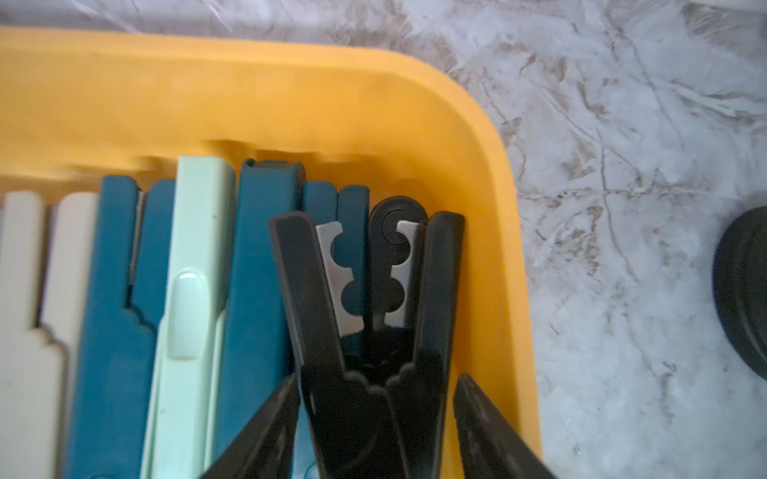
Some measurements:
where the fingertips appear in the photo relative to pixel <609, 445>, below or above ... above
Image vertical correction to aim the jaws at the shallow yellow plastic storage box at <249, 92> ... up
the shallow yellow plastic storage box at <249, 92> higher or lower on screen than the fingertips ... higher
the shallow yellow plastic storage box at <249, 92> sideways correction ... left: 2.0 inches
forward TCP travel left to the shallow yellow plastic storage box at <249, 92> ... 2.1 inches
